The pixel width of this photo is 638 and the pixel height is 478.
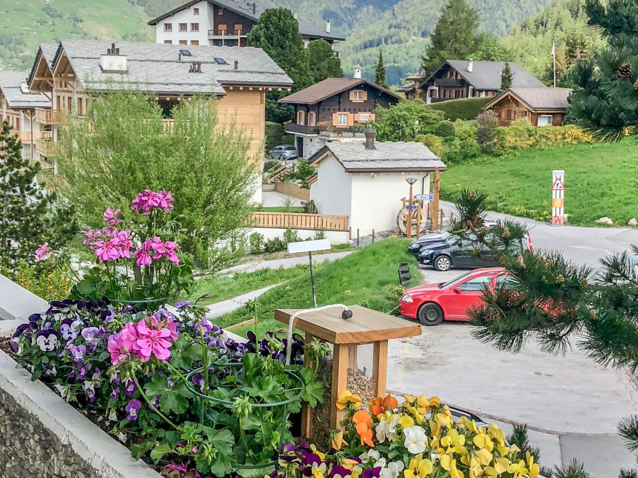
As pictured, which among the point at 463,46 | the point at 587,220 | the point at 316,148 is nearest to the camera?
the point at 587,220

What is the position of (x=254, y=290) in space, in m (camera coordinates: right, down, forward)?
(-1.50, 1.21, 19.92)

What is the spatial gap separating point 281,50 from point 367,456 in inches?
1753

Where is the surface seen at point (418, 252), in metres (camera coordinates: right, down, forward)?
(2.33, 0.32, 20.13)

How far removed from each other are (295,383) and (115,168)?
17801mm

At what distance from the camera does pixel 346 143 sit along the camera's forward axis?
26373mm

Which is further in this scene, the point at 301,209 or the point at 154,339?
the point at 301,209

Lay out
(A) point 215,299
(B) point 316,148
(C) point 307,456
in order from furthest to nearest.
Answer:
(B) point 316,148
(A) point 215,299
(C) point 307,456

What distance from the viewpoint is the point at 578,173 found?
101ft

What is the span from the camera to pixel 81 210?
18173mm

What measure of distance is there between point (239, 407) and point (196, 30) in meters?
56.1

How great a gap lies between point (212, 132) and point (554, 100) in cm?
2242

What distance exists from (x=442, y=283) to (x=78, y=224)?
8025mm

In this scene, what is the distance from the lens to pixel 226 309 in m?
17.9

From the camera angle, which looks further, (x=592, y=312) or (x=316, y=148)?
(x=316, y=148)

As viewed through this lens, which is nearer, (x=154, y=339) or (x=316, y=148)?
(x=154, y=339)

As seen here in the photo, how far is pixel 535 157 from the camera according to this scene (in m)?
32.6

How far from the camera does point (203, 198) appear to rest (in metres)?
18.4

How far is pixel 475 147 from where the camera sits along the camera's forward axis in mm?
33766

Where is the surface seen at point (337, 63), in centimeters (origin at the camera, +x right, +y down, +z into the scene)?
(97, -938, 4569)

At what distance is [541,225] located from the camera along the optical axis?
28370mm

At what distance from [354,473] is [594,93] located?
2999 mm

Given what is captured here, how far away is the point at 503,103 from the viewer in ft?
127
